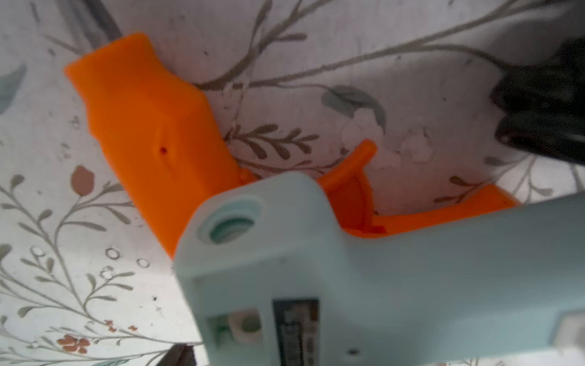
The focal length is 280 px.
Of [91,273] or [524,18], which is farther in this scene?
[91,273]

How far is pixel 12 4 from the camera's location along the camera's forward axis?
6.9 centimetres

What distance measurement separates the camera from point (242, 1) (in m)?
0.07

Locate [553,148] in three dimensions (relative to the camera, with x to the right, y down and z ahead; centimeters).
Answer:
(6.1, -0.7, 6.8)

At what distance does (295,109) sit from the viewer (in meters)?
0.08

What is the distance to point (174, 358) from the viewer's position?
7.9 centimetres

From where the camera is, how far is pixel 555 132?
6.6 cm

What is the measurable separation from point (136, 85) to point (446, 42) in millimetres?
76

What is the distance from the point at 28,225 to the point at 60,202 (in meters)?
0.02

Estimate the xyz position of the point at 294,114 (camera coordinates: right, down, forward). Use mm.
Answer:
(0, -18, 82)

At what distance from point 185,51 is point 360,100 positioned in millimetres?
49

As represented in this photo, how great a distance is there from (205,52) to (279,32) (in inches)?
0.78

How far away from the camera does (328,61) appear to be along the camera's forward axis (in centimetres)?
7.6

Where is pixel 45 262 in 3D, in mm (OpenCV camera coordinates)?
(-100, 30, 107)

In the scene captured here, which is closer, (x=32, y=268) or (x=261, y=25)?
(x=261, y=25)

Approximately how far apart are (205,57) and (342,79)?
0.122 ft

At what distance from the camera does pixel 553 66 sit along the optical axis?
0.253 feet

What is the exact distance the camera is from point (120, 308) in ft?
0.40

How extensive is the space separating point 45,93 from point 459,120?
119 millimetres

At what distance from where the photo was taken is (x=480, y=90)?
7.9 cm
